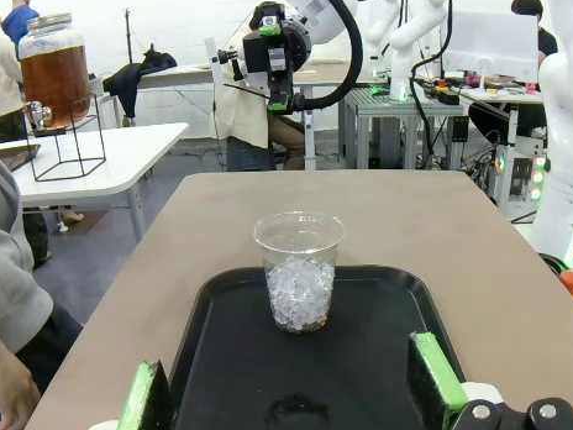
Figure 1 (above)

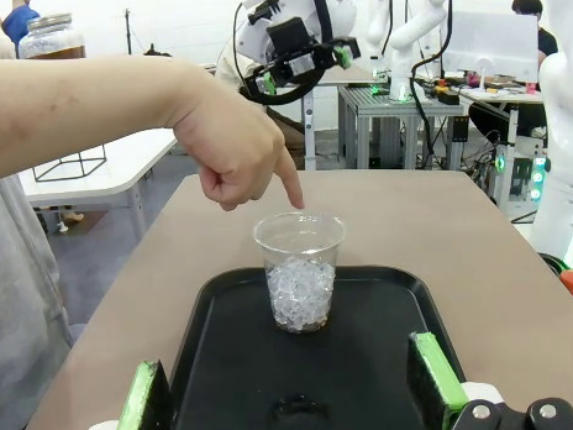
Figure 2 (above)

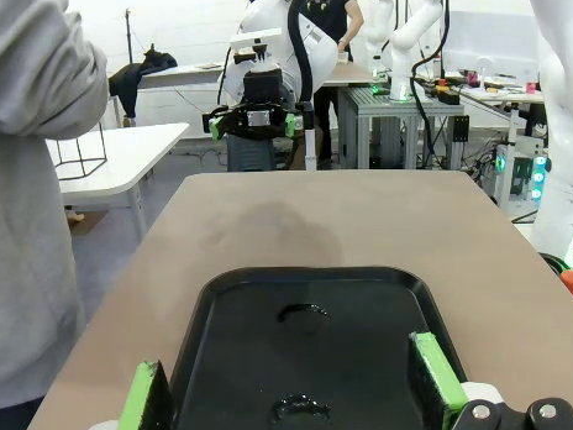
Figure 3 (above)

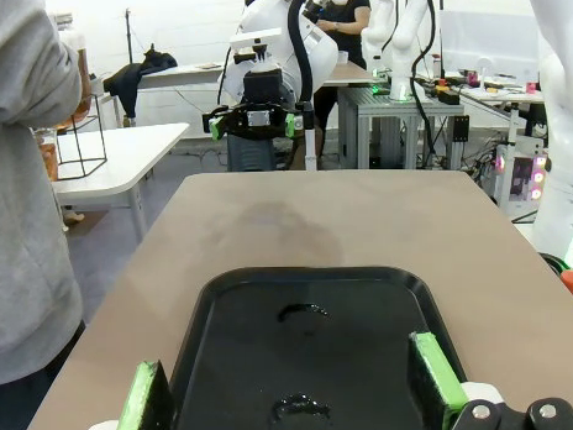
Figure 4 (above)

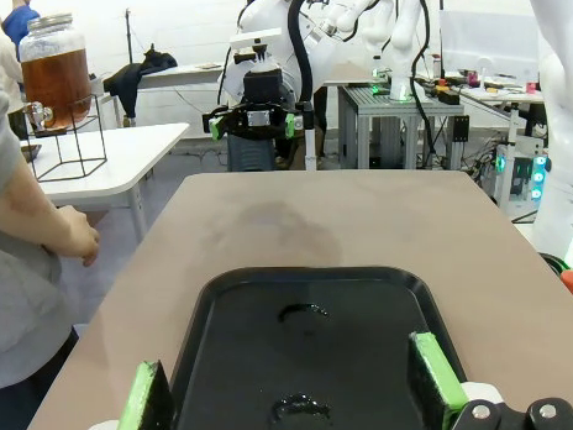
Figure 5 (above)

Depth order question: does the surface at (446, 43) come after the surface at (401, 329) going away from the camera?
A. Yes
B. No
A.
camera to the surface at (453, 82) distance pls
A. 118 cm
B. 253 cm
B.
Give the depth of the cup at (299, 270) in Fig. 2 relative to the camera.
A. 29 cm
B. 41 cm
B.
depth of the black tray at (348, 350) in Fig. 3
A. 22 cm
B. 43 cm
B.
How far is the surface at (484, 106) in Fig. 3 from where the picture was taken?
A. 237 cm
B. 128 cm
A.
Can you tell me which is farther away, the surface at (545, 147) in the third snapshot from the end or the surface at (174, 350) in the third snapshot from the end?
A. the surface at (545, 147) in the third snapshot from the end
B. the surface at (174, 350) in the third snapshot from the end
A.
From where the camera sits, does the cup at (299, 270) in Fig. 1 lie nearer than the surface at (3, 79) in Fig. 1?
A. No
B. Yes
B.
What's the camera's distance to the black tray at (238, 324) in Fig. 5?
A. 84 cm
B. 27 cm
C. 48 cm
C.
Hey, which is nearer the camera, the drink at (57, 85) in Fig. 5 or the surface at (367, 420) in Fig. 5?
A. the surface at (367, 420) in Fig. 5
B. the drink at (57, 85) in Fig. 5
A.
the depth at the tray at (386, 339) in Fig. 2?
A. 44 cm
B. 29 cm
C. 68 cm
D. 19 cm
A.
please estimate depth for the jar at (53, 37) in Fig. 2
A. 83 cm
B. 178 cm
A.
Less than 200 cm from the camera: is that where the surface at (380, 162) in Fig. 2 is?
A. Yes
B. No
B.
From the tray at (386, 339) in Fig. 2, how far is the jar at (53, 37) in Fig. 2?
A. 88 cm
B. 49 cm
A.
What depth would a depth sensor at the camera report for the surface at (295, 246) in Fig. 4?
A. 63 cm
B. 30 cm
A.
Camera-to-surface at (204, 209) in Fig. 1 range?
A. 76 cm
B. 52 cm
A.
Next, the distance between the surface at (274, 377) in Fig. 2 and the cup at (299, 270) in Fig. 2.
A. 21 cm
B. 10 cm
B.
